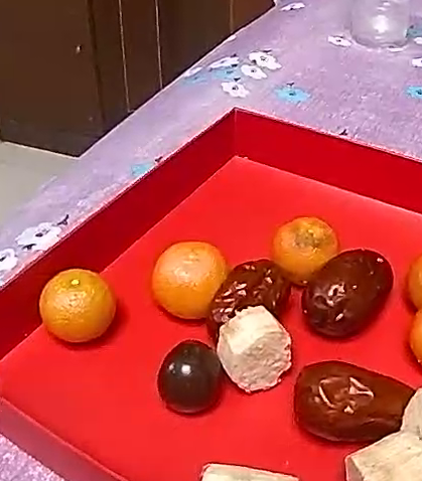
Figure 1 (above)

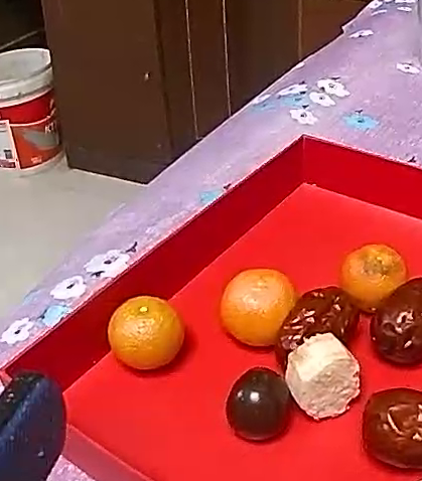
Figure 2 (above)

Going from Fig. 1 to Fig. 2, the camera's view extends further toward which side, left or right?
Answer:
Left.
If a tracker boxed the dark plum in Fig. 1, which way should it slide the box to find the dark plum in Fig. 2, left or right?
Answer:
Right.
